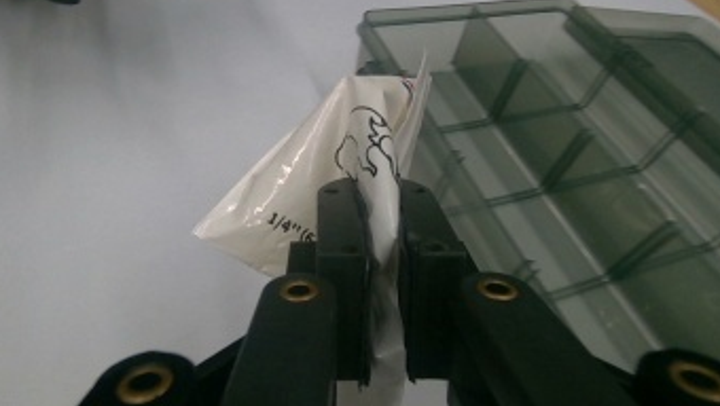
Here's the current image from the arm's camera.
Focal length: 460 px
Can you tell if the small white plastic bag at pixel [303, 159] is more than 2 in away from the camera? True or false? True.
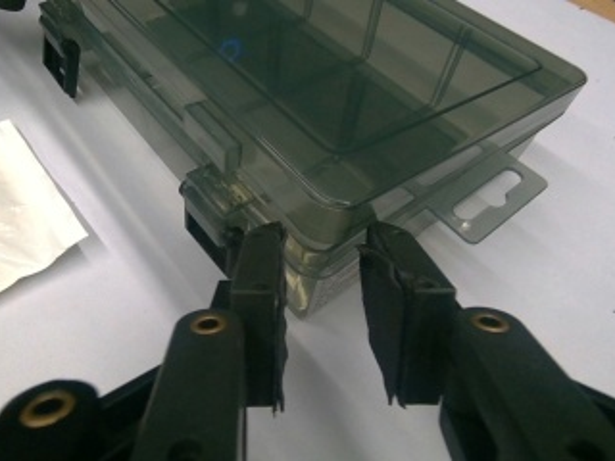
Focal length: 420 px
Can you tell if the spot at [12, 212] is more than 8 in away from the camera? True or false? False.
